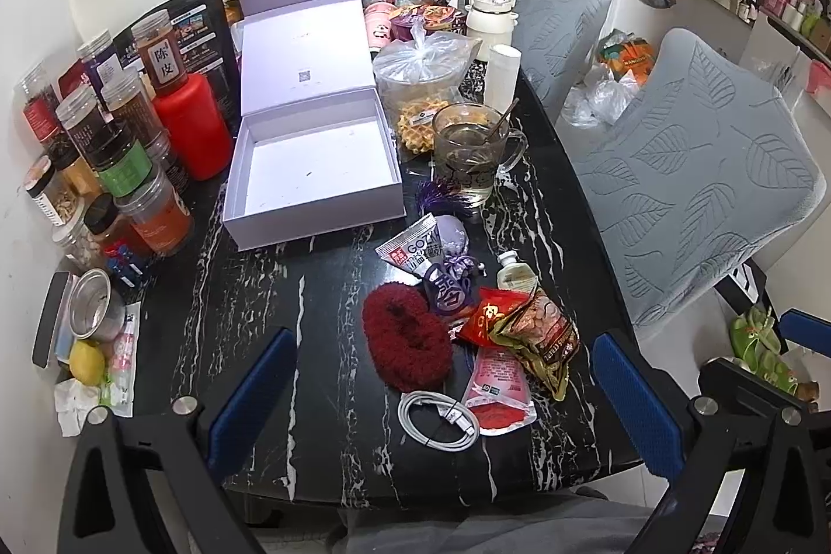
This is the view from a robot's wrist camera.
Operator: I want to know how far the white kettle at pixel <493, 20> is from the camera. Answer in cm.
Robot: 62.1 cm
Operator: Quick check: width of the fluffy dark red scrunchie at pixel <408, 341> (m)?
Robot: 0.071 m
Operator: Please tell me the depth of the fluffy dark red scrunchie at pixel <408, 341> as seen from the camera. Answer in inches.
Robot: 12.1 in
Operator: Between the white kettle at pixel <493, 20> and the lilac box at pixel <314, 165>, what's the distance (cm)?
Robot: 44.5 cm
